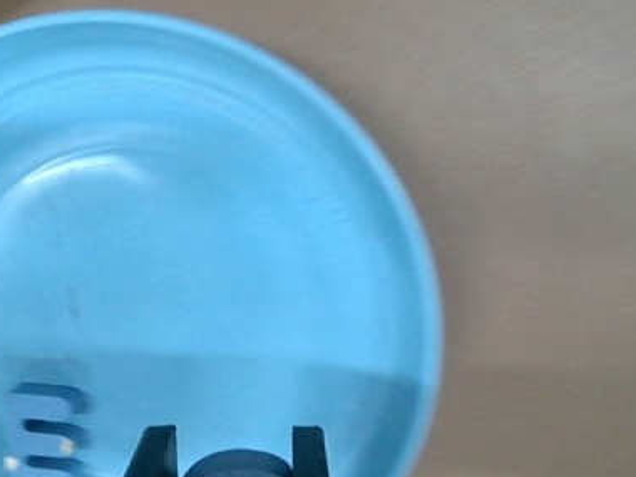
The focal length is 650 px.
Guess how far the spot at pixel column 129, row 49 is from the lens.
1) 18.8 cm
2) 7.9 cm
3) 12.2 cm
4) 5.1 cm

1

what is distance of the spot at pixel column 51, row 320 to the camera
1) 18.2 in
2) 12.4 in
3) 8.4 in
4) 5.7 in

3

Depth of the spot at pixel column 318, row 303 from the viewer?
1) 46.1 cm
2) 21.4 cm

2

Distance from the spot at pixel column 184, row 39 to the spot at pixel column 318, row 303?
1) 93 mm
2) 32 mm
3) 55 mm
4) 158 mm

1

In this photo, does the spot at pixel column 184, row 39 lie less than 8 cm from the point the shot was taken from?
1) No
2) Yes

1

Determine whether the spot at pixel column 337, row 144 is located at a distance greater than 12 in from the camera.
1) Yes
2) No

2

